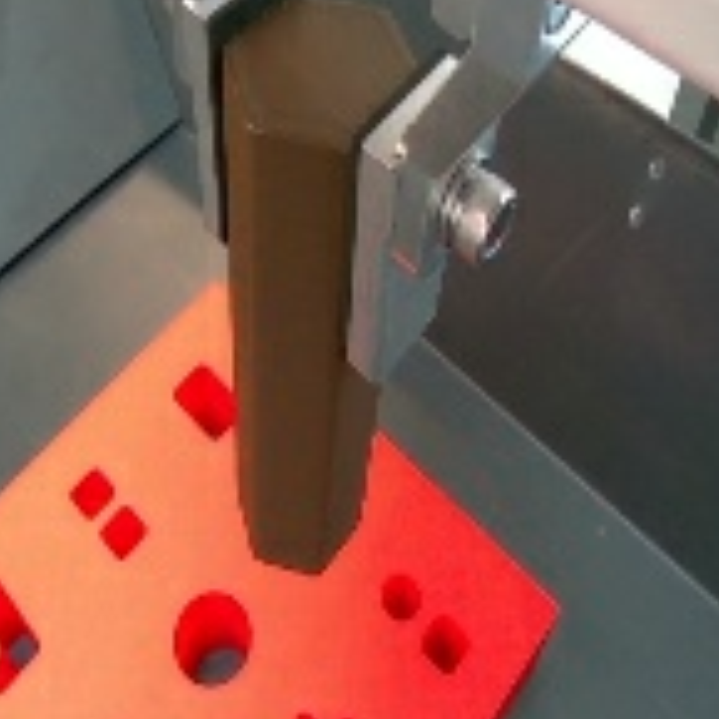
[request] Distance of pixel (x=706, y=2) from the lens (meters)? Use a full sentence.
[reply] The estimated depth of pixel (x=706, y=2) from the camera is 0.070m.
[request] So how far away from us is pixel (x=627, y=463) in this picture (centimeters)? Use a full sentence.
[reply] Relative to the camera, pixel (x=627, y=463) sits at a depth of 42.4cm.
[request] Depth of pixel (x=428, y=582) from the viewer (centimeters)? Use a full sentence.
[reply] Pixel (x=428, y=582) has a depth from the camera of 35.9cm.
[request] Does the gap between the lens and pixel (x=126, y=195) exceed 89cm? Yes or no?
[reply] No
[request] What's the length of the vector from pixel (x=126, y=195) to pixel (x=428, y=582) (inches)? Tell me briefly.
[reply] Straight-line distance, pixel (x=126, y=195) to pixel (x=428, y=582): 12.5in.
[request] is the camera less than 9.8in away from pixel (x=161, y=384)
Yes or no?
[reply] No
